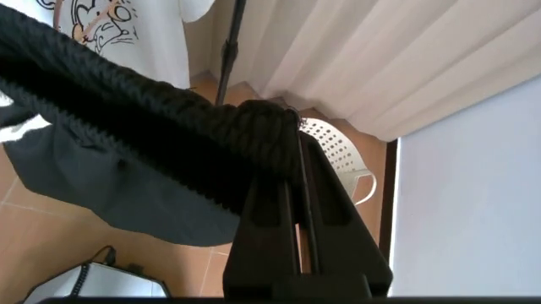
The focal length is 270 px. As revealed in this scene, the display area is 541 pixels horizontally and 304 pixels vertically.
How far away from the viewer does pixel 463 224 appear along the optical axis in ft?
3.392

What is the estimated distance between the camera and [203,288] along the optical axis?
1.162 m

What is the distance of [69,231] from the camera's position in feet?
3.585

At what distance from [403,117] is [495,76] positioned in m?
0.418

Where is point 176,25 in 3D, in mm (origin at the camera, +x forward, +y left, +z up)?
(712, 246, 329)

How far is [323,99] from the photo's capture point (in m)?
1.381

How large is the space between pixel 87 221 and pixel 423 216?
143.0cm

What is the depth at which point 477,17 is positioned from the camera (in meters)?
0.785

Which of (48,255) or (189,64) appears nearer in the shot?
(48,255)

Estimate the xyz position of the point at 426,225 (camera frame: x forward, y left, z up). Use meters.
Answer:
(1.196, -0.669, -0.315)

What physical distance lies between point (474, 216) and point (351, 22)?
0.817 m

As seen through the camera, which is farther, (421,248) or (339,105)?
(339,105)

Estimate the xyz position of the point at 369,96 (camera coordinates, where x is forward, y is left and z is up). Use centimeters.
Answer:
(126.8, -44.9, 25.8)

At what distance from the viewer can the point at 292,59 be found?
1.128 meters

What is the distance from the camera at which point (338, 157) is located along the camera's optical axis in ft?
4.196

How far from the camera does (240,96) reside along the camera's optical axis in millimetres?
1467

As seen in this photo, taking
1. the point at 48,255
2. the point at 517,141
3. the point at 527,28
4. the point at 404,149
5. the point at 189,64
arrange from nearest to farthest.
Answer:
the point at 527,28 → the point at 517,141 → the point at 48,255 → the point at 189,64 → the point at 404,149

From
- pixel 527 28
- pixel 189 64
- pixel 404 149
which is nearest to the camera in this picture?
pixel 527 28

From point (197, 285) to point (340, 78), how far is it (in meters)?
1.065

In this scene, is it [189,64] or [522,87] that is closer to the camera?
[522,87]

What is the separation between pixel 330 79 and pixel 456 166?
0.628m

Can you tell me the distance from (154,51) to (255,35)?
0.496 m

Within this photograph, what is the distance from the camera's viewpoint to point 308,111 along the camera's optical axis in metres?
1.526
